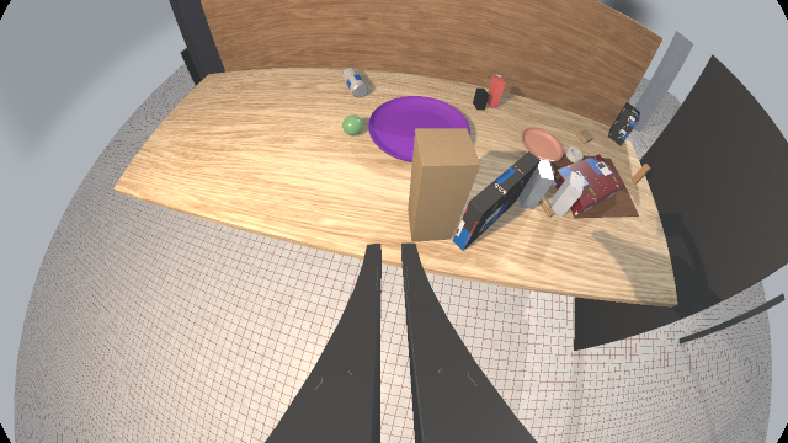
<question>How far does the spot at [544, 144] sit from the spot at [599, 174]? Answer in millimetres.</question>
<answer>186</answer>
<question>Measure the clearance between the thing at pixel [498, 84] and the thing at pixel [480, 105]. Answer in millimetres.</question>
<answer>25</answer>
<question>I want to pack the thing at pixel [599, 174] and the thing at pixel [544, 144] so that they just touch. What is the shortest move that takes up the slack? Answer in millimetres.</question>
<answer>39</answer>
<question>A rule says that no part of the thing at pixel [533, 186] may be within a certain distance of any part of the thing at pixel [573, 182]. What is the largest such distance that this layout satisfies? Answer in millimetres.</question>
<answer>47</answer>
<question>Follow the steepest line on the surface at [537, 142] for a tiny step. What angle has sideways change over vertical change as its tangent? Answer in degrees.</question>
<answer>90</answer>
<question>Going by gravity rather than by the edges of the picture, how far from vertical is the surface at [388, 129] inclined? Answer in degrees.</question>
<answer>89</answer>
